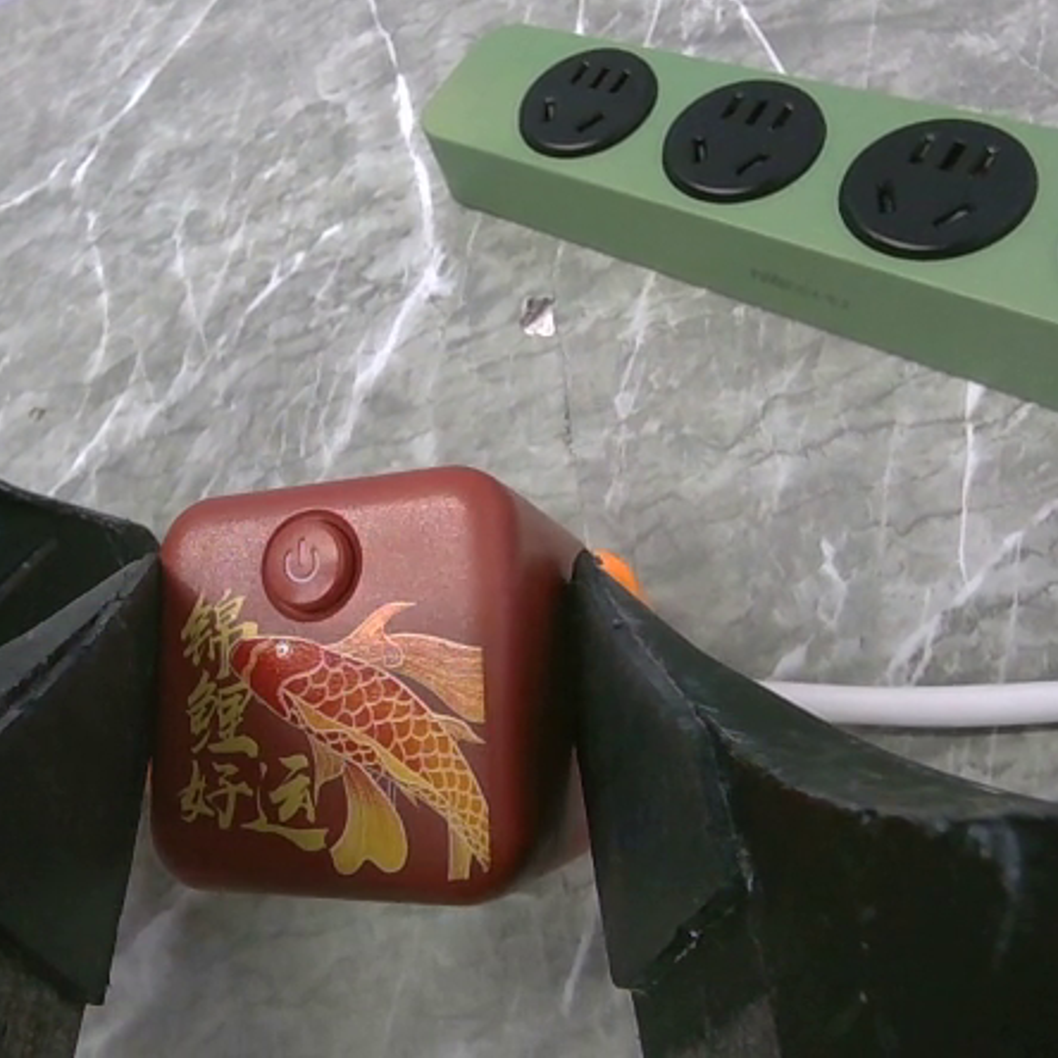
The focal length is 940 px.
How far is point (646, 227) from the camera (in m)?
0.274
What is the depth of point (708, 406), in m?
0.264
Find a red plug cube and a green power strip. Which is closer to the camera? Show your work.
Red plug cube: at (368, 713), depth ≈ 12.2 cm
Green power strip: at (971, 272), depth ≈ 21.1 cm
Comparison: 12.2 < 21.1
Closer to the camera: red plug cube
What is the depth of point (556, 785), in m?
0.125
